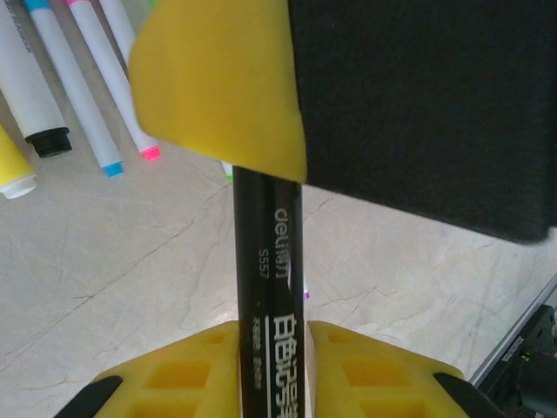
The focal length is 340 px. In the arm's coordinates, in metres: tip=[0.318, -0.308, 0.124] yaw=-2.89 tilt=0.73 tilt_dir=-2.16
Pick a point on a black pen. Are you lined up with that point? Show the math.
Black pen: pixel (271, 252)
Going straight down, the gripper lands at: (276, 339)
Error right in the picture ~ -0.007 m
Error up in the picture ~ 0.026 m
Picture right, in the arm's axes = (cos(yaw), sin(yaw)) = (cos(-2.89), sin(-2.89)) = (-0.969, -0.249)
Picture up, in the arm's axes = (-sin(yaw), cos(yaw)) = (0.249, -0.969)
Move = error right * picture right + error up * picture up = -0.007 * (-0.969, -0.249) + 0.026 * (0.249, -0.969) = (0.013, -0.023) m
Target = tip + move = (0.318, -0.308) + (0.013, -0.023) = (0.331, -0.331) m
Length of the move = sqrt(0.013**2 + (-0.023)**2) = 0.026 m
Lined up (within 0.02 m)? 0.026 >= 0.02, so no
